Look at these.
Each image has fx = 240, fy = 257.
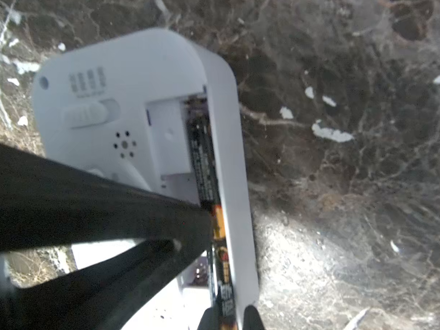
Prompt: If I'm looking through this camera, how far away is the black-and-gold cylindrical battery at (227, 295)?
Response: approximately 9.7 centimeters

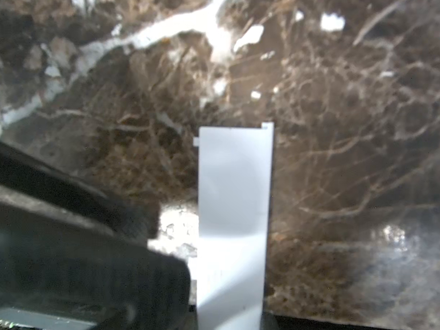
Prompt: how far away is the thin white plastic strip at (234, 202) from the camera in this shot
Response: approximately 8.4 centimeters

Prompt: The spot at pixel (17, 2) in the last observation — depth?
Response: approximately 10.4 centimeters

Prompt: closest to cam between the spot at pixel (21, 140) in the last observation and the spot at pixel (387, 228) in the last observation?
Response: the spot at pixel (387, 228) in the last observation

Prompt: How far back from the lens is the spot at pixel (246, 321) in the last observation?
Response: approximately 8.8 centimeters

